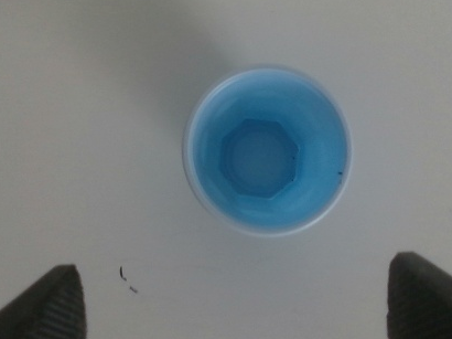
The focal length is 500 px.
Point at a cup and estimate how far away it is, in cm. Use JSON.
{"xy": [266, 145], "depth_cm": 28.3}
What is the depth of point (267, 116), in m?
0.278
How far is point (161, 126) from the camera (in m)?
0.286
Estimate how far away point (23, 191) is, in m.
0.284
